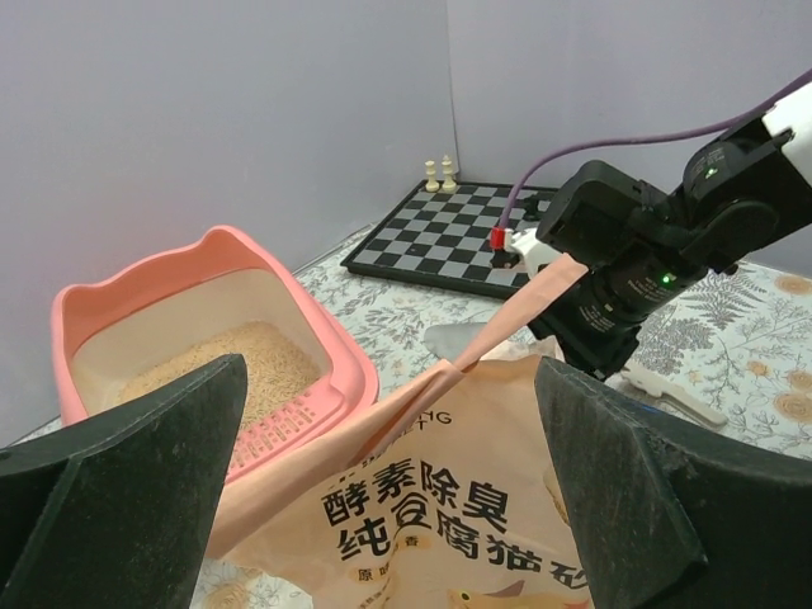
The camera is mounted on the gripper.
What is the current distance between the fingertips and the bag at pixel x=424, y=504?
1. 0.148 m 2. 0.073 m
1

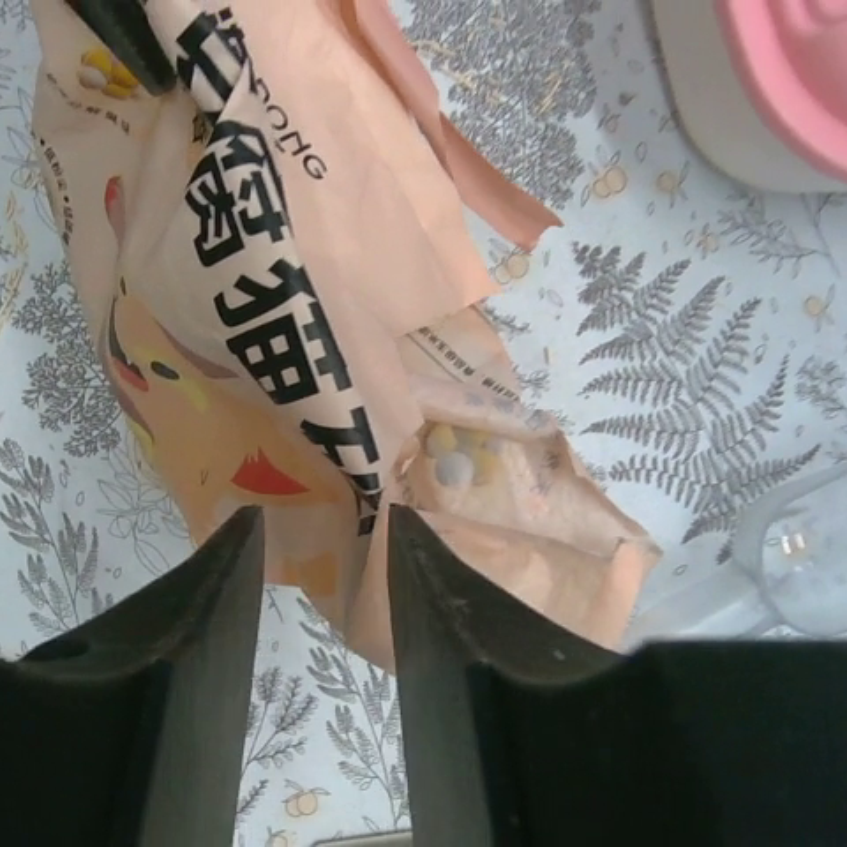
What is the current distance between the fingertips and the bag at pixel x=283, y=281?
1. 0.031 m 2. 0.051 m
2

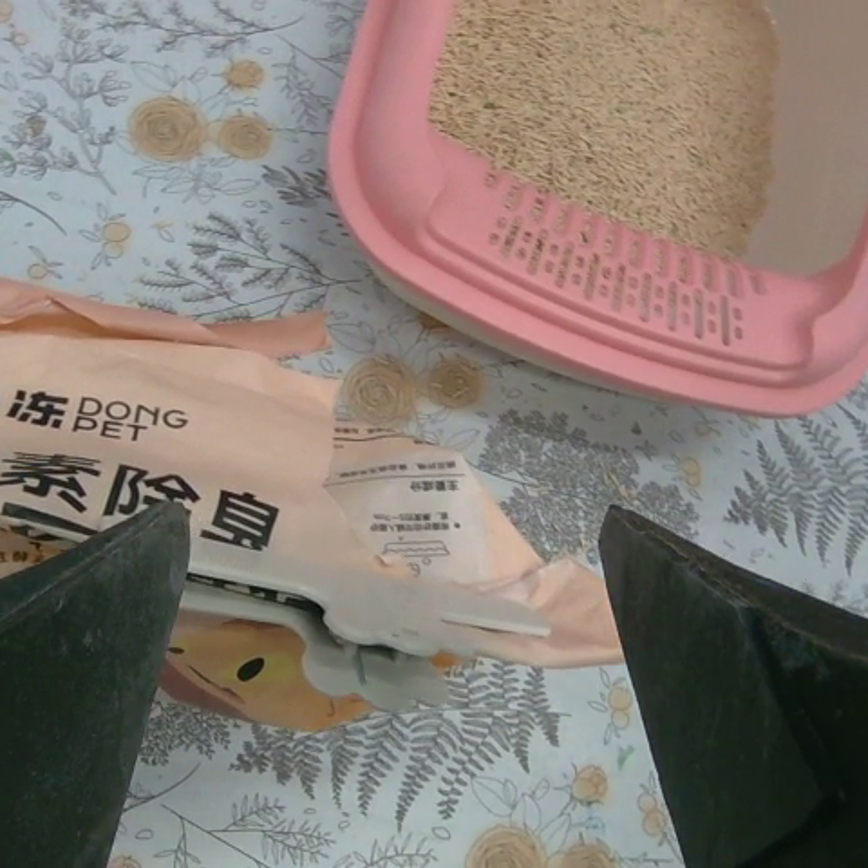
What is the current distance between the fingertips and the litter box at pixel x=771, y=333?
1. 0.143 m 2. 0.241 m 3. 0.405 m 4. 0.085 m
2

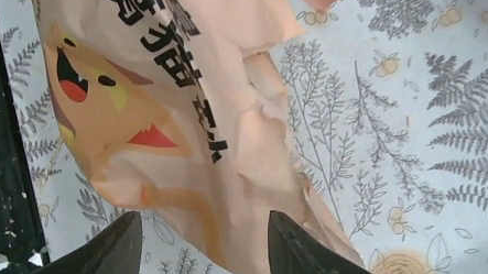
What is the current distance between the fingertips and the bag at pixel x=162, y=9?
1. 0.127 m 2. 0.080 m
2

